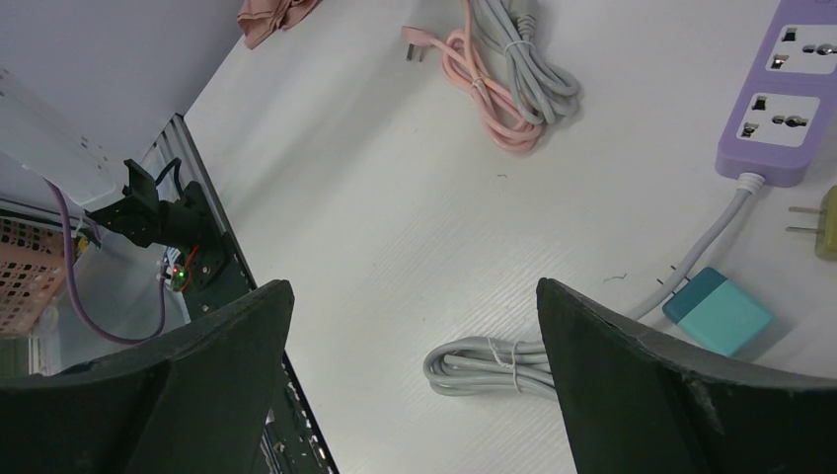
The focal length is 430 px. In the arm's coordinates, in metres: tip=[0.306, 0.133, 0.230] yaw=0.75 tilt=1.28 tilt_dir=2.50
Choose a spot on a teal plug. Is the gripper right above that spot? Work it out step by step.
Teal plug: pixel (719, 315)
Spot straight below the gripper: (562, 342)
Offset right in the image ~ 0.102 m
Offset up in the image ~ 0.008 m
Image right, in the arm's axes = (cos(yaw), sin(yaw)) = (cos(0.75), sin(0.75)) = (0.732, 0.682)
Image up, in the arm's axes = (-sin(yaw), cos(yaw)) = (-0.682, 0.732)
Move = offset right * image right + offset up * image up = 0.102 * (0.732, 0.682) + 0.008 * (-0.682, 0.732) = (0.069, 0.075) m
New position = tip + move = (0.306, 0.133) + (0.069, 0.075) = (0.375, 0.208) m
Length of the move = sqrt(0.069**2 + 0.075**2) = 0.102 m
Lined up (within 0.02 m)? 0.102 >= 0.02, so no
